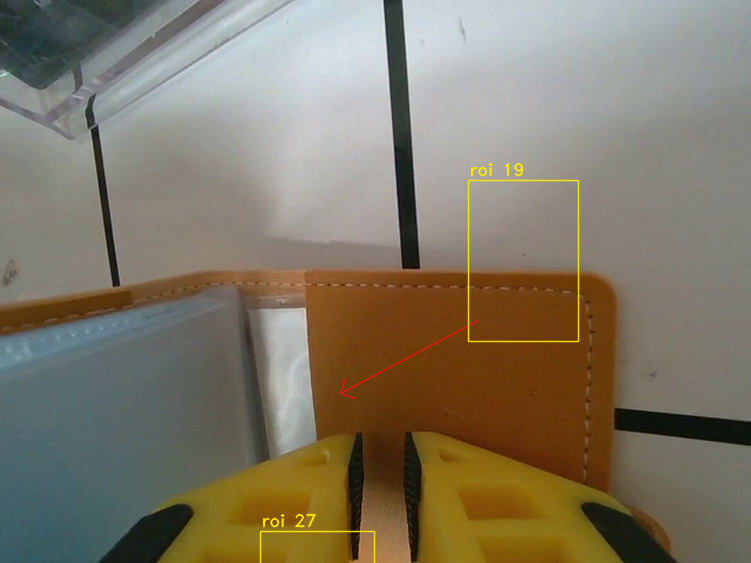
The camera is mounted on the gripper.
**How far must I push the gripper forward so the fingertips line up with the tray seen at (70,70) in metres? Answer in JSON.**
{"estimate_m": 0.076}

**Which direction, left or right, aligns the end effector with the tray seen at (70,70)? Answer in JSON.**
{"estimate": "left"}

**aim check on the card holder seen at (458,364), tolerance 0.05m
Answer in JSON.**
{"estimate": true}

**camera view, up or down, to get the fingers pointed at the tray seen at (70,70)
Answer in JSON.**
{"estimate": "up"}

